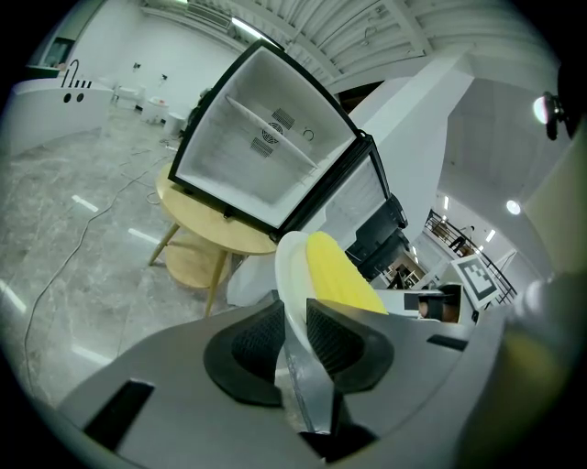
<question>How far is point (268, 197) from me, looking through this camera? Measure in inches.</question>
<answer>24.3 inches</answer>
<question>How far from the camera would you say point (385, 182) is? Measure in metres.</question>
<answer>0.515 metres</answer>
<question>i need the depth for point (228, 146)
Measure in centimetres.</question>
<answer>45.9 centimetres</answer>
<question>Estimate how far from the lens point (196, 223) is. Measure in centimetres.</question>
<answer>32.1 centimetres</answer>
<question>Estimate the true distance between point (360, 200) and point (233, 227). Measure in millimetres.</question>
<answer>504 millimetres</answer>
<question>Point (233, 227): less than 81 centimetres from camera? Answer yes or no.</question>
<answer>yes</answer>
